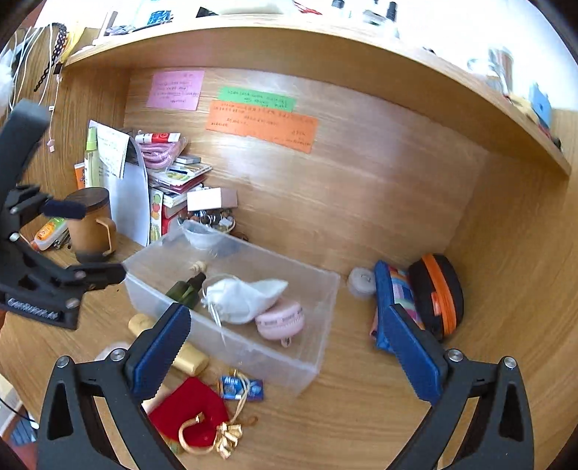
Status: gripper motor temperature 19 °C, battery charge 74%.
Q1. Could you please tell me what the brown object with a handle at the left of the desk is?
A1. It is a mug.

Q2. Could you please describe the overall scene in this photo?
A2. A cluttered wooden desk with curved wooden sides and a shelf above it holds a clear plastic bin with a few items inside, surrounded by stationery, a brown mug and other small objects. Coloured paper notes are stuck to the wooden back panel. Black and blue gripper parts are visible at the bottom, and a black robotic hand reaches in from the left.

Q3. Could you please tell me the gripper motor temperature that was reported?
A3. The reported gripper motor temperature is 19 °C.

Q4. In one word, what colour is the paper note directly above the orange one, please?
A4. Green

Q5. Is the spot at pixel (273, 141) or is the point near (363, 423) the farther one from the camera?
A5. the spot at pixel (273, 141)

